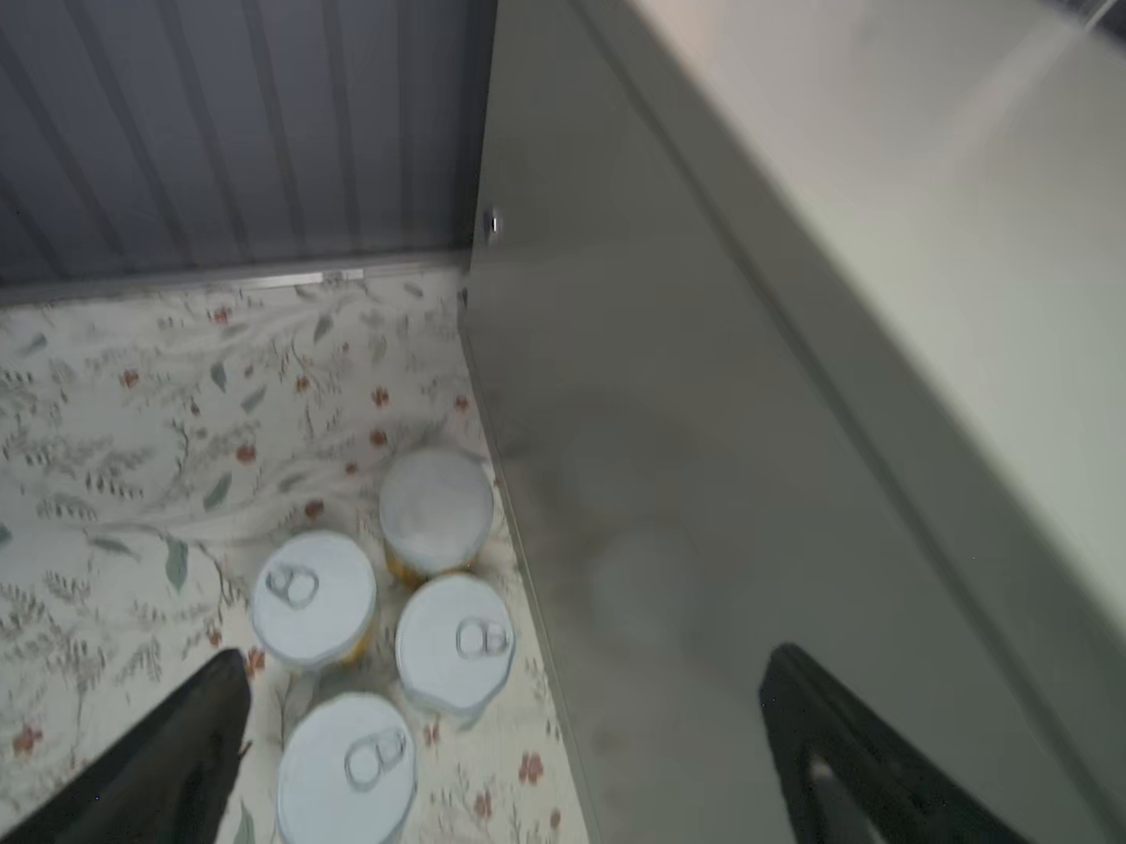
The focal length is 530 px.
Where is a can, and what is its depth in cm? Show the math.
Pixel: (346, 771)
Edge pixels: (279, 768), (416, 768)
Size in the image = 416 - 279 = 137 px
Real size ~ 7.4 cm
Depth = focal length * real size / size in the image = 530 * 7.4 / 137 = 28.6 cm
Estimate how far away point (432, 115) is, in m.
0.494
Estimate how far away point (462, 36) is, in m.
0.446
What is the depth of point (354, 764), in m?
0.288
